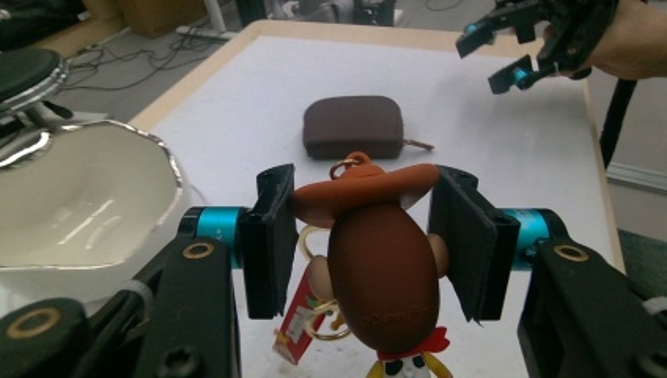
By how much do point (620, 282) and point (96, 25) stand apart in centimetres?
281.1

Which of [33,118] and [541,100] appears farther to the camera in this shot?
[33,118]

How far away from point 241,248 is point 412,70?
0.46m

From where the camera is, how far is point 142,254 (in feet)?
0.75

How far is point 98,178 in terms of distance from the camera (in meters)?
0.29

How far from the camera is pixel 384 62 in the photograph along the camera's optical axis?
1.657 ft

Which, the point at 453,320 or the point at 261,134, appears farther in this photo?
the point at 261,134

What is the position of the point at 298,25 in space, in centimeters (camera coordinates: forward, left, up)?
(65.4, 6.9, 31.3)

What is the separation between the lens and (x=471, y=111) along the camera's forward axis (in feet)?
1.34

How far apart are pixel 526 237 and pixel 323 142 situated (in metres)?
0.28

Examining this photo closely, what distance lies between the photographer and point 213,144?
0.40 meters

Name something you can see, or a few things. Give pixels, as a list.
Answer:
- red tag [294,326]
- small toy keychain [378,268]

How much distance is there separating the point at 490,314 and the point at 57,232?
0.32 metres

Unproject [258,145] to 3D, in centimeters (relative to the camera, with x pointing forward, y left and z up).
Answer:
(39.5, 8.7, 5.0)

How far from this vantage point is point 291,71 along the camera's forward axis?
50.8 centimetres

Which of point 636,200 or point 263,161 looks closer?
point 263,161

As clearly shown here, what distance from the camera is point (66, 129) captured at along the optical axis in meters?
0.25

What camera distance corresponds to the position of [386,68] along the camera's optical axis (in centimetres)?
49.1
